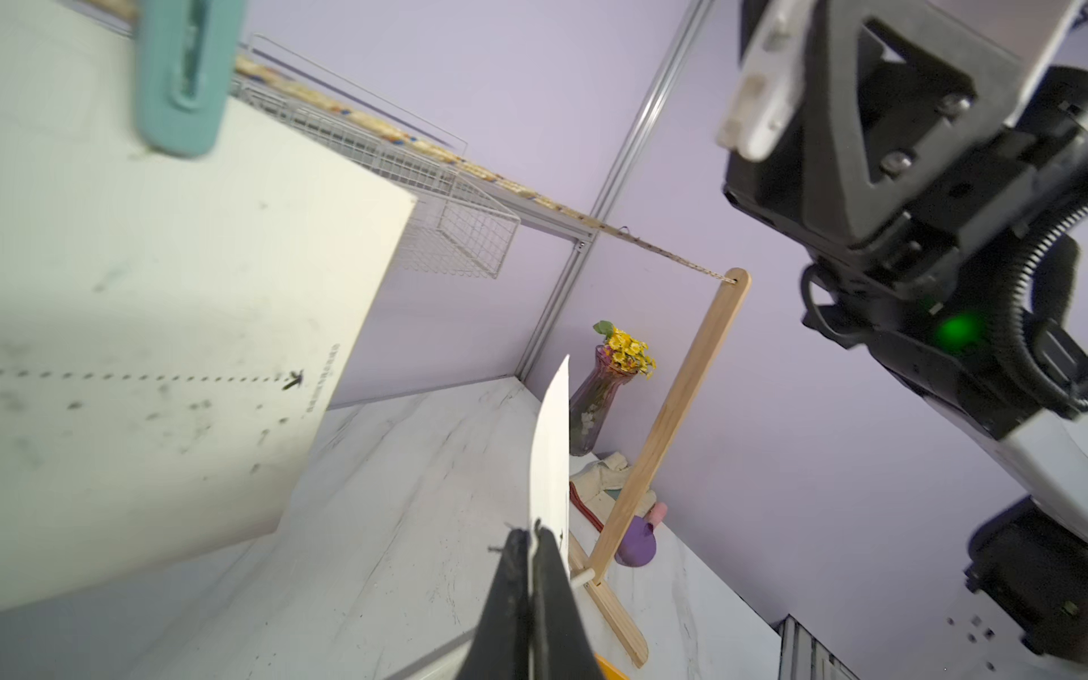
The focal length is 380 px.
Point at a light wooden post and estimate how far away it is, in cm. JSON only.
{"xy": [727, 303], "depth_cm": 43.0}
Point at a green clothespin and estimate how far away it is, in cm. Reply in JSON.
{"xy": [187, 32], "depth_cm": 7.2}
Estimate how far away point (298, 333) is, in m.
0.12
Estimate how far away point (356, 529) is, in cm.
47.7
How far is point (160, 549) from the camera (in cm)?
12.5
